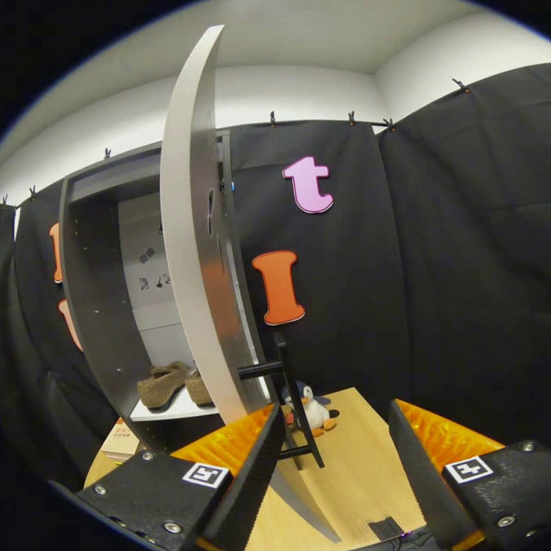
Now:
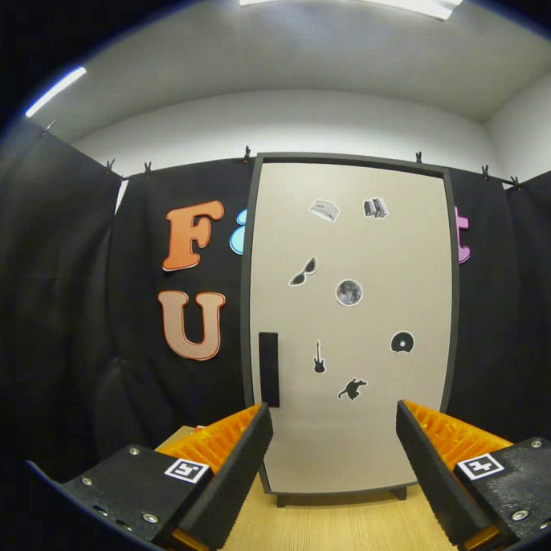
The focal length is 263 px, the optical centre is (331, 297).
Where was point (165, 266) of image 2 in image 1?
[56, 278]
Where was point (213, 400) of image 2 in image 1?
hidden
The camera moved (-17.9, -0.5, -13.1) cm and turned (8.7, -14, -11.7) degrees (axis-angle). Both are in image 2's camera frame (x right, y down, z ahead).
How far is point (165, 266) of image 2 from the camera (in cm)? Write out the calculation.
Same point in image 1: (56, 278)
Lens distortion: too large to triangulate
Depth ≈ 95.3 cm
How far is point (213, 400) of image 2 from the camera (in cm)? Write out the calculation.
Same point in image 1: hidden, so can't triangulate
Depth ≈ 96.2 cm
